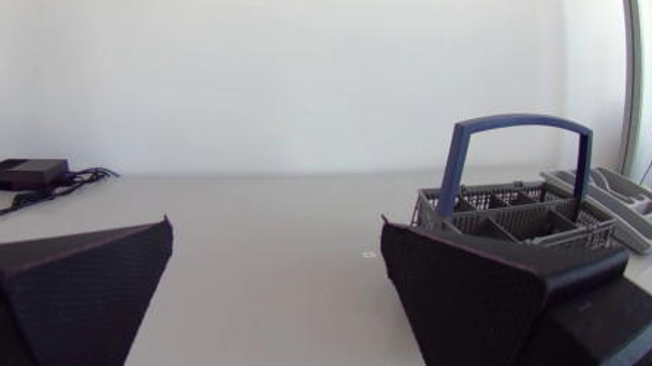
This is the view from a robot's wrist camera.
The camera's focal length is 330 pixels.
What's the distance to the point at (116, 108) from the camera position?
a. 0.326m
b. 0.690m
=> b
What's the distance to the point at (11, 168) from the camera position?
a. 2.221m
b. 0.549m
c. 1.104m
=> b
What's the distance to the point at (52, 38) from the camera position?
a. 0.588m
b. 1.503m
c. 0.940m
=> a
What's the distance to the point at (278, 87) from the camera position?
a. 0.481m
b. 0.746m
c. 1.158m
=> b
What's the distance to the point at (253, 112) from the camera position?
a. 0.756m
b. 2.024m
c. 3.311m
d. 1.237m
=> a
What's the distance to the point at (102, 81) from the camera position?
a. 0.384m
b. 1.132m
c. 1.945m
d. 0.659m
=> d
